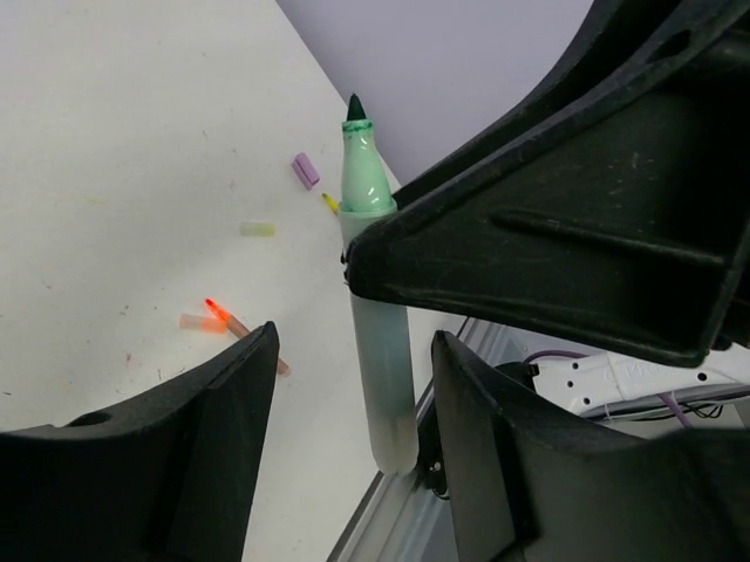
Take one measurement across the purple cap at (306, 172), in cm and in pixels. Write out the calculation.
Physical size: about 4.0 cm
Opposite edges: (296, 156), (314, 184)
Size in the image = sqrt((314 - 296)^2 + (184 - 156)^2) = 33 px
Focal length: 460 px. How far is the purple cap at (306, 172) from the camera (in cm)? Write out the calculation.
Distance from the camera = focal length * physical size / size in the image = 460 * 4.0 / 33 = 55.8 cm
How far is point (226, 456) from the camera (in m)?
0.101
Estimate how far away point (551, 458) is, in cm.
5.0
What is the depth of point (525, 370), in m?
0.499
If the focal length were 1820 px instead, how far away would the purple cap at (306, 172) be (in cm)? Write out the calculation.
Distance from the camera = focal length * physical size / size in the image = 1820 * 4.0 / 33 = 220.6 cm
